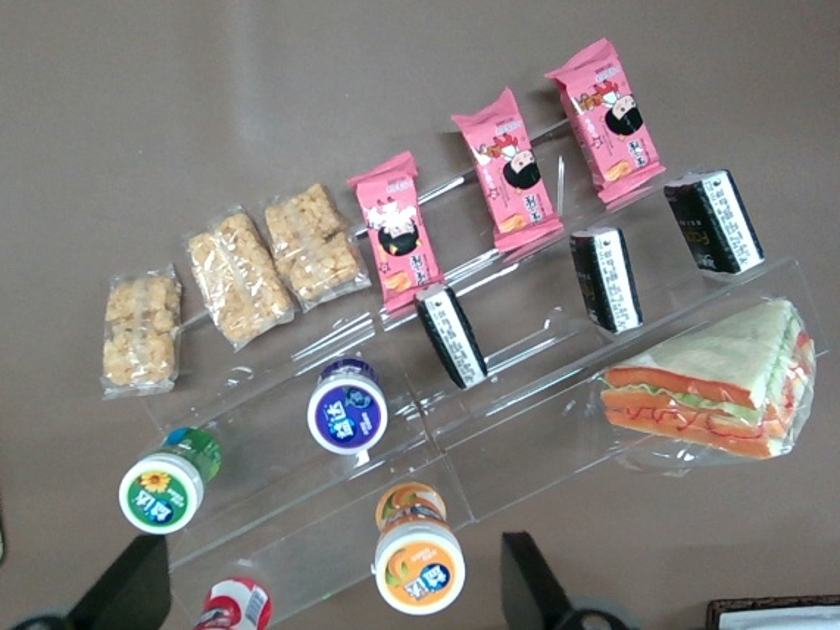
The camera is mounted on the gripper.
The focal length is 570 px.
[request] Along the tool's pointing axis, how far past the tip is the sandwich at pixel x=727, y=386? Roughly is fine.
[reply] 18 cm.
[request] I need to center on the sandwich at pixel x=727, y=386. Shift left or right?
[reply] Right.
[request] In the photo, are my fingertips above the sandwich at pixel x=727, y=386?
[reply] No.
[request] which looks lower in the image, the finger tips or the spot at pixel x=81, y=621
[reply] The spot at pixel x=81, y=621.
